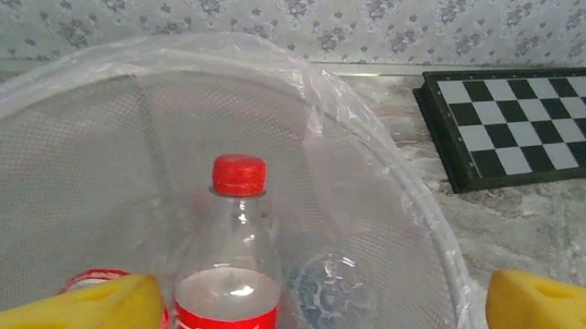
<question>If your eyes travel down the frame, which of the red cap at column 239, row 173 or the red-capped bottle at column 229, row 279 is the final one they meet?</question>
<answer>the red-capped bottle</answer>
<question>Suppose the image is cut down the middle and the two halves trade places. Would the part of the translucent frosted-plastic round bin at column 104, row 135 then sit in the right-hand half?</question>
<answer>yes</answer>
<question>Moving your eyes downward from the top of the picture, which do you hit first: the red-capped bottle at column 229, row 279 or the red cap at column 239, row 173?</question>
<answer>the red cap</answer>
